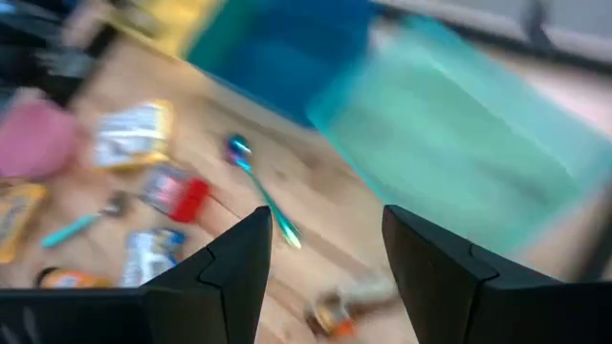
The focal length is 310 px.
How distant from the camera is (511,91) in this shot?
1.192 feet

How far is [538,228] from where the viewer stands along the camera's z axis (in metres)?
0.32

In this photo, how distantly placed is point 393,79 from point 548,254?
264 mm

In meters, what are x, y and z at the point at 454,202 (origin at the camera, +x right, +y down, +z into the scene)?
(0.170, 0.035, 0.353)

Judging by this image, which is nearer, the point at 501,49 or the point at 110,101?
the point at 501,49

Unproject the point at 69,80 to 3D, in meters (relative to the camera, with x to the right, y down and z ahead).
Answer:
(-0.486, -0.186, 0.641)

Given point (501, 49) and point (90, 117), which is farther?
point (90, 117)

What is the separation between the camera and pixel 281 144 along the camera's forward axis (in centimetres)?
45.3

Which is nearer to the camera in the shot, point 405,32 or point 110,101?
point 405,32

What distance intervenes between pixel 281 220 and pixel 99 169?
376 mm

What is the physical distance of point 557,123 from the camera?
0.34 m

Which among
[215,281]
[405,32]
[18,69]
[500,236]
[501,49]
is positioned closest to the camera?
[215,281]

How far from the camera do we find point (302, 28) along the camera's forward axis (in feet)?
1.65

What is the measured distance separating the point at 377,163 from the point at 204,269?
13.82 inches

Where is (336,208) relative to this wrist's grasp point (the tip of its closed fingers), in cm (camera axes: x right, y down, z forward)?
(3.0, 3.0, 29.1)

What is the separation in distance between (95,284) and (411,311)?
51.0 centimetres

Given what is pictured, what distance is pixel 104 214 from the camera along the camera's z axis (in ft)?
1.73

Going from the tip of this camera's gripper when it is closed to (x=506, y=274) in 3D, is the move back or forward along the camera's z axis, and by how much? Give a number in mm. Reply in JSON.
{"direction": "back", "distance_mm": 46}

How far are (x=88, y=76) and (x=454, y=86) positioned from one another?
703mm

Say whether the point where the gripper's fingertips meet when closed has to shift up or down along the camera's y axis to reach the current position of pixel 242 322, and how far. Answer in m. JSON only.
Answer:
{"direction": "down", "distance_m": 0.018}

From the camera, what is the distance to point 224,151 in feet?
1.58

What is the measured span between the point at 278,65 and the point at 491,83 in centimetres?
29.9

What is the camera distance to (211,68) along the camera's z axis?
540 mm

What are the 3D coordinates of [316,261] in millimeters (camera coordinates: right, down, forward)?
(15, 112, 389)

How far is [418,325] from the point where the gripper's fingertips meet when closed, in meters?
0.04

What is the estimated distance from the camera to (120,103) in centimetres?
59.5

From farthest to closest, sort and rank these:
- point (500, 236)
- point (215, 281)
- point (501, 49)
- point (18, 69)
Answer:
1. point (18, 69)
2. point (501, 49)
3. point (500, 236)
4. point (215, 281)
